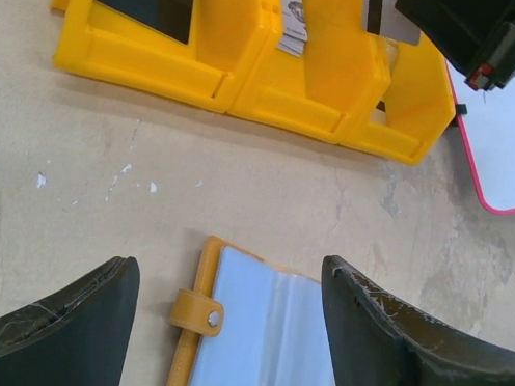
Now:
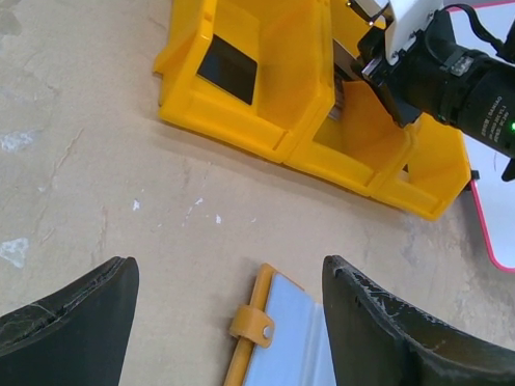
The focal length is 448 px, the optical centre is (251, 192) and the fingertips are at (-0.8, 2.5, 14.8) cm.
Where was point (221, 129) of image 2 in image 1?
[141, 76]
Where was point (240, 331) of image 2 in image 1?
[179, 321]
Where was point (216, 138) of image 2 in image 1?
[138, 88]
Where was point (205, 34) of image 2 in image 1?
out of view
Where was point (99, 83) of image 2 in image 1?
out of view
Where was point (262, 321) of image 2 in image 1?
[207, 307]
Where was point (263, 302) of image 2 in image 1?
[209, 283]
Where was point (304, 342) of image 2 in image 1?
[266, 319]
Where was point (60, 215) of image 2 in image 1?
out of view
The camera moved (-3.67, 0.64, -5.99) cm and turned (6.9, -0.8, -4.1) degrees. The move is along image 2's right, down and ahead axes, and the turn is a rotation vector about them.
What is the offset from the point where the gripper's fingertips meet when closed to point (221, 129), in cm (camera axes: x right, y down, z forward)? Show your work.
Same point in image 1: (141, 76)
Lens distortion: small
With the camera's turn undone = (141, 76) rotated by (-6.9, 0.8, 4.1) degrees = (157, 125)
Disparity in x = 157 - 221 = -64 px
Pixels from centre = 157 - 251 = -94 px
Depth = (focal length × move right - pixels from centre × move ahead) / disparity = (448 × (-3.67) - (-94) × (-5.99)) / (-64) = (-1644.16 - 563.06) / (-64) = -2207.22 / (-64) = 34.5 cm
Right of the camera = (x - centre x) × depth / focal length = (221 - 251) × 34.5 / 448 = -2.3 cm
Down from the camera = (y - centre y) × depth / focal length = (129 - 192) × 34.5 / 448 = -4.9 cm
Offset = (right, down, depth) - fingertips = (-2.3, -4.9, 34.5) - (-0.8, 2.5, 14.8) = (-1.5, -7.4, 19.7) cm
Would the fingertips close on that exact spot? no
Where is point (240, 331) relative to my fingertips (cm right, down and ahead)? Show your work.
Same point in image 1: (179, 321)
Lens distortion: small
With the camera's turn undone = (179, 321) rotated by (-6.9, 0.8, 4.1) degrees = (171, 376)
Disparity in x = 171 - 240 = -69 px
Pixels from centre = 171 - 251 = -80 px
Depth = (focal length × move right - pixels from centre × move ahead) / disparity = (448 × (-3.67) - (-80) × (-5.99)) / (-69) = (-1644.16 - 479.2) / (-69) = -2123.36 / (-69) = 30.8 cm
Right of the camera = (x - centre x) × depth / focal length = (240 - 251) × 30.8 / 448 = -0.8 cm
Down from the camera = (y - centre y) × depth / focal length = (331 - 192) × 30.8 / 448 = 9.6 cm
Offset = (right, down, depth) - fingertips = (-0.8, 9.6, 30.8) - (-0.8, 2.5, 14.8) = (0.0, 7.1, 16.0) cm
Would the fingertips close on that exact spot? no
